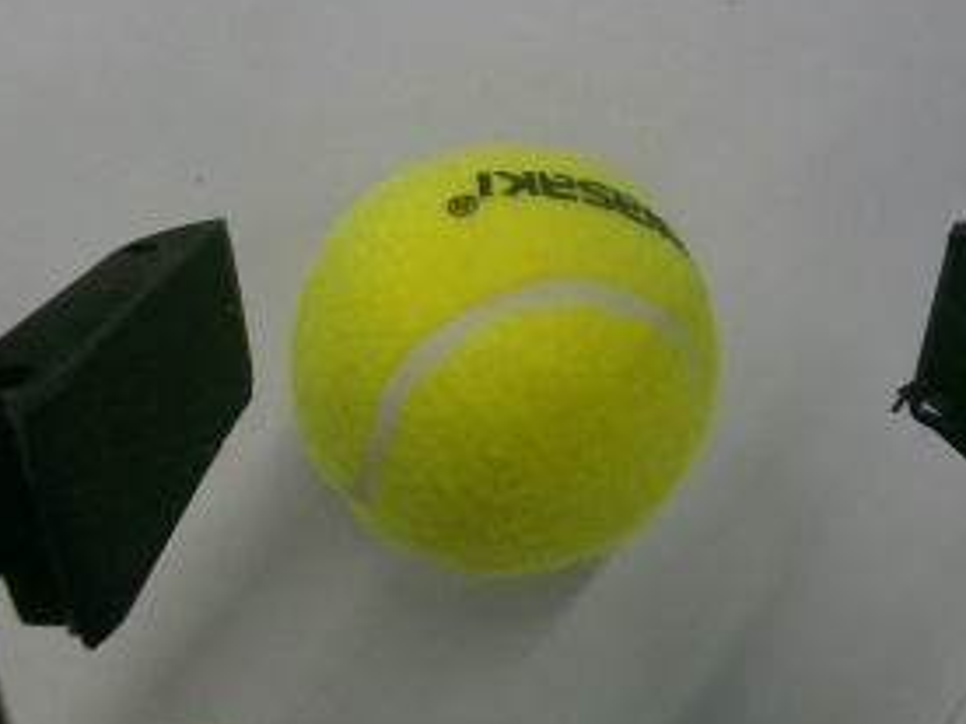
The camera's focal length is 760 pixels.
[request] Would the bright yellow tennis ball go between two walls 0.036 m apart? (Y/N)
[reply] N.
